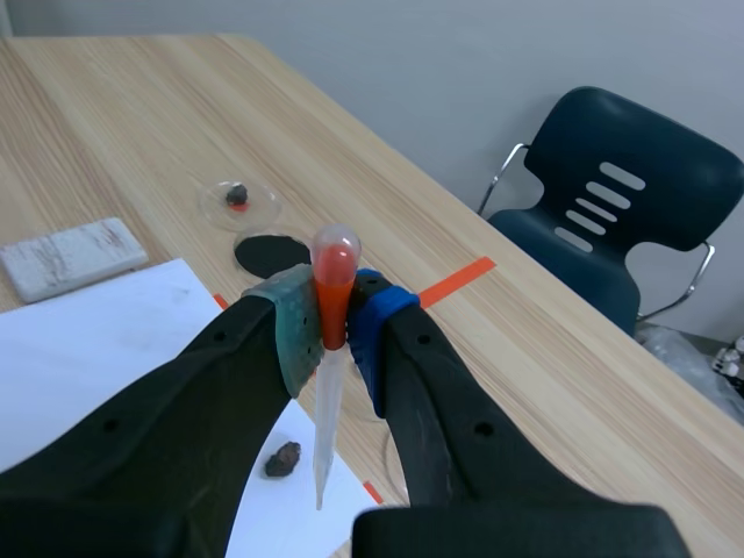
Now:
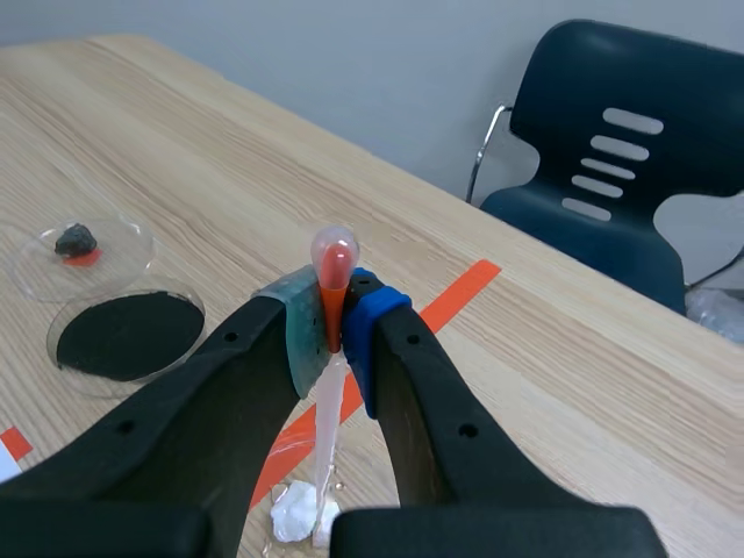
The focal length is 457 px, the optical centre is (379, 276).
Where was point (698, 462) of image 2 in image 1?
[586, 390]
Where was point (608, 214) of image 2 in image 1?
[590, 247]
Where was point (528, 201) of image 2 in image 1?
[527, 223]
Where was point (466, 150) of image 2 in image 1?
[484, 172]
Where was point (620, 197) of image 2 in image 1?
[602, 234]
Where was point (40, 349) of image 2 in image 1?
[223, 255]
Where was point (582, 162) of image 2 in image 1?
[577, 200]
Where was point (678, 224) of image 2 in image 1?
[643, 265]
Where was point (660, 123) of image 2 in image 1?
[643, 182]
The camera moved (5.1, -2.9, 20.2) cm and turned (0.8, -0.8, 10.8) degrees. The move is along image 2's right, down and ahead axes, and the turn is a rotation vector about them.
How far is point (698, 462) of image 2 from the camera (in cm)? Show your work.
In image 1: (586, 390)
Lens distortion: small
Corrected for the turn = (586, 390) rotated by (-0.8, 0.8, -10.8) degrees = (613, 356)
Shift in y = 356 − 462 = -106 px
Pixels from centre = 356 − 276 = 80 px
Depth = (focal length × move down − pixels from centre × move ahead) ÷ shift = (457 × (-2.9) − 80 × 20.2) ÷ (-106) = (-1325.3 − 1616) ÷ (-106) = -2941.3 ÷ (-106) = 27.7 cm
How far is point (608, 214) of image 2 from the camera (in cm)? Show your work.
In image 1: (590, 247)
Lens distortion: small
Corrected for the turn = (590, 247) rotated by (-0.8, 0.8, -10.8) degrees = (589, 213)
Shift in x = 589 − 608 = -19 px
Pixels from centre = 589 − 379 = 210 px
Depth = (focal length × move right − pixels from centre × move ahead) ÷ shift = (457 × 5.1 − 210 × 20.2) ÷ (-19) = (2330.7 − 4242) ÷ (-19) = -1911.3 ÷ (-19) = 100.6 cm
